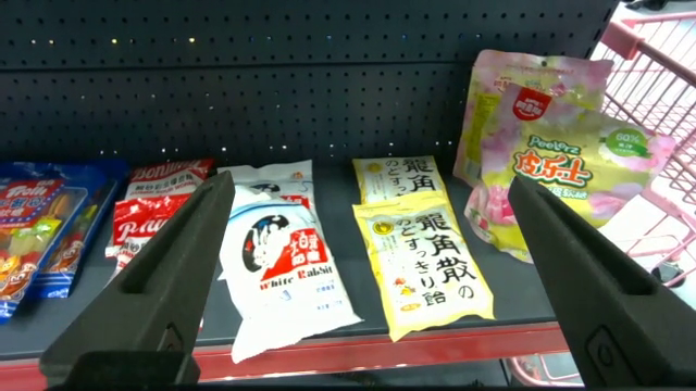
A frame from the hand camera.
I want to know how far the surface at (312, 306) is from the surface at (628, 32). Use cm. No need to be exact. 46
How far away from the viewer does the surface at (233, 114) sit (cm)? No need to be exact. 45
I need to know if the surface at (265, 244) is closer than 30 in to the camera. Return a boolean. True
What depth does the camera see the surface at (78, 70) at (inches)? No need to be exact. 16
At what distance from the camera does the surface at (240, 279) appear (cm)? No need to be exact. 35
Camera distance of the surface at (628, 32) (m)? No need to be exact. 0.40
